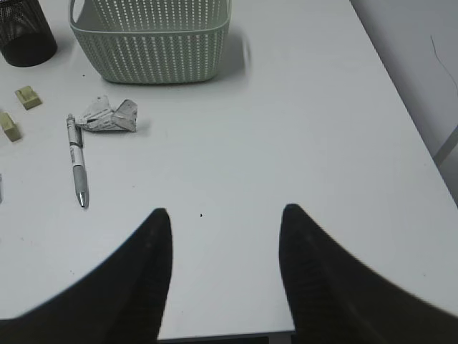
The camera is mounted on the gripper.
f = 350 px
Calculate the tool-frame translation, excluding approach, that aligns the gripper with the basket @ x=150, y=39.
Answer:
8.7 centimeters left / 2.7 centimeters up
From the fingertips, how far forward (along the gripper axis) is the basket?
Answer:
Approx. 35.6 centimeters
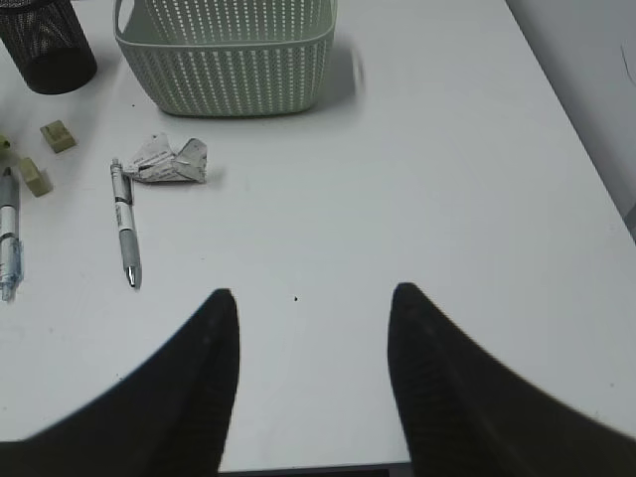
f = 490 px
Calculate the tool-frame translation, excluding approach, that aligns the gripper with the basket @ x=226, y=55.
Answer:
7.2 centimeters left / 2.7 centimeters up
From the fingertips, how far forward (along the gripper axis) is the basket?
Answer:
Approx. 35.6 centimeters
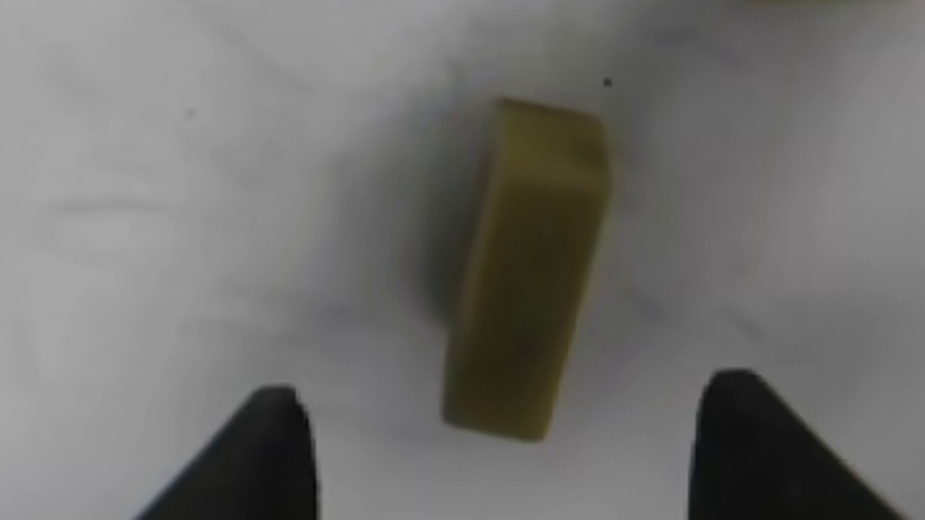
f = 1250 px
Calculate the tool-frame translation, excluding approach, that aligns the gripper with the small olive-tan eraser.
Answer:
0.2 centimeters right / 1.3 centimeters up
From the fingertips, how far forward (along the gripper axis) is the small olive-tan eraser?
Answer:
Approx. 1.8 centimeters
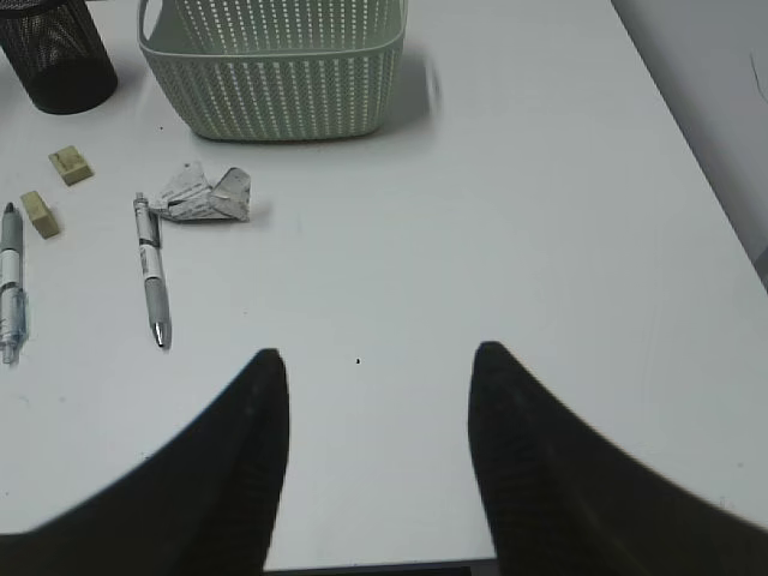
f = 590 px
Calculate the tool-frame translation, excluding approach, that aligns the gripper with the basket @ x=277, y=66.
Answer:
6.8 centimeters left / 2.7 centimeters up
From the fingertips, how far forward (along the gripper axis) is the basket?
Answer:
Approx. 35.5 centimeters
